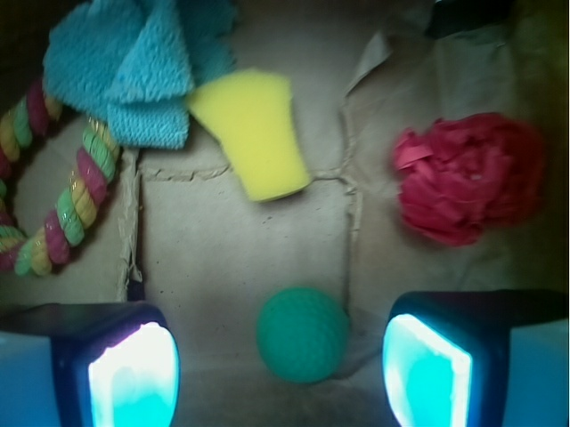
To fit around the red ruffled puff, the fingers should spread 2.1 inches.
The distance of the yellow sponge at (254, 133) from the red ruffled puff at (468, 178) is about 3.2 inches.
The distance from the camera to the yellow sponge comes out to 4.7 inches.
